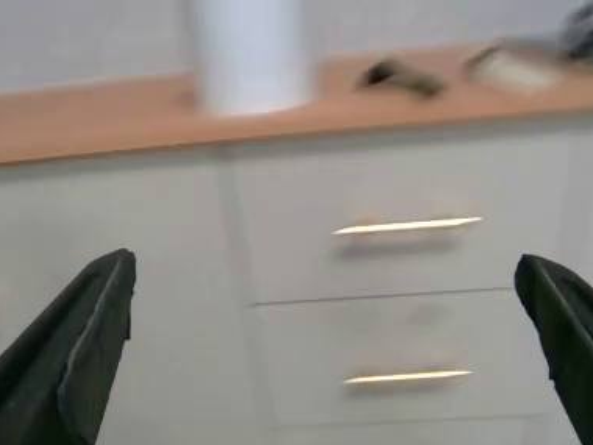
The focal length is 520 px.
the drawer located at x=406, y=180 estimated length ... 0.374 m
